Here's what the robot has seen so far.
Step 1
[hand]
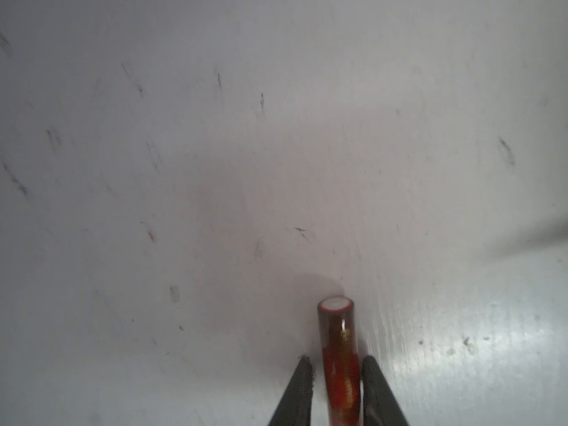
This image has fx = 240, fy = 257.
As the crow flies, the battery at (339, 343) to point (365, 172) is 0.056 m.
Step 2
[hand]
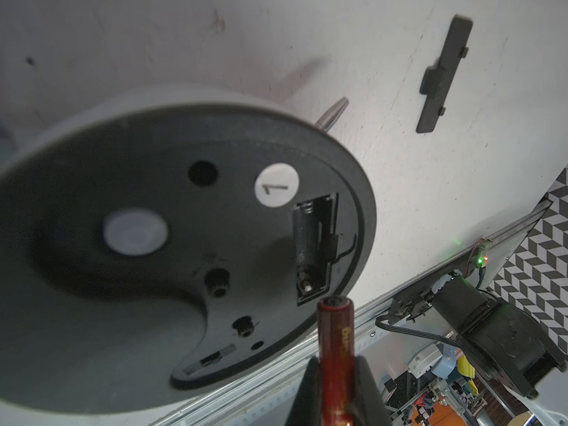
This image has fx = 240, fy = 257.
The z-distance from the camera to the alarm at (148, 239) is 0.061 m.
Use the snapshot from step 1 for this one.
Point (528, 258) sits 0.074 m from the camera.
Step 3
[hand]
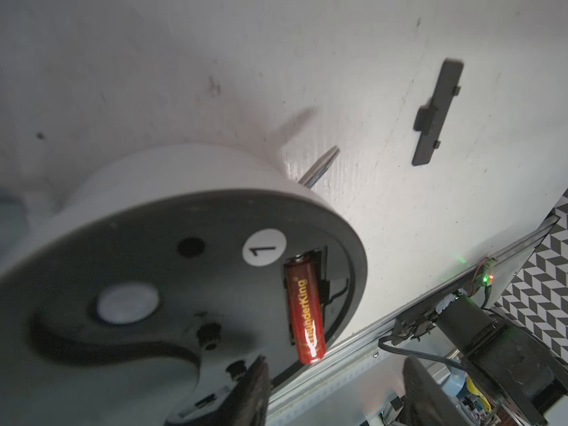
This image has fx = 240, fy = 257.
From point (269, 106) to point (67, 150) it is 0.070 m.
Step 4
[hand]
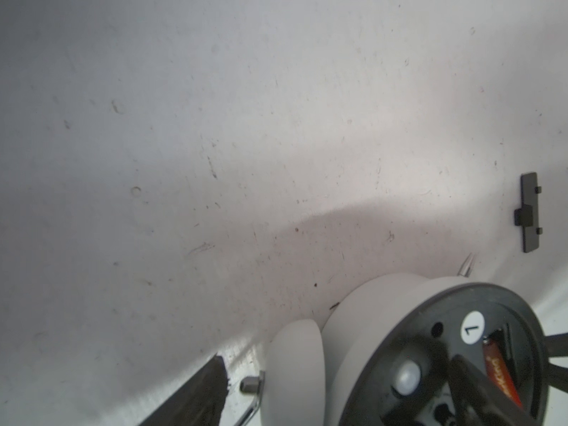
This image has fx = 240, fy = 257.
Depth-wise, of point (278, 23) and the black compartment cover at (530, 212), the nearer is point (278, 23).
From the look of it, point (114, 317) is 0.108 m from the camera.
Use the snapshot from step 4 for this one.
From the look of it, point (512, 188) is 0.160 m from the camera.
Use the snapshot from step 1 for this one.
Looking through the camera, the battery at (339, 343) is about 0.077 m away.
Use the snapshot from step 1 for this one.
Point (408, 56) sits 0.076 m from the camera.
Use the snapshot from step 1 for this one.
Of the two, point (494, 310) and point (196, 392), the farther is point (196, 392).
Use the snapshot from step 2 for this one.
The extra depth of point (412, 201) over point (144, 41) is 0.126 m.
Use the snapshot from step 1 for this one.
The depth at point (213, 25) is 0.090 m.
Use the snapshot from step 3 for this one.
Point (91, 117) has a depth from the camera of 0.086 m.
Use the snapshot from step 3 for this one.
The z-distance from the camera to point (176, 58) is 0.085 m.
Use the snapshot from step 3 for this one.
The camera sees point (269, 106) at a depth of 0.105 m.
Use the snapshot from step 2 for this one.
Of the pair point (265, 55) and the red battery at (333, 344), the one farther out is point (265, 55).
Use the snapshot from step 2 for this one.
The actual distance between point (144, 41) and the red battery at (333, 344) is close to 0.110 m.
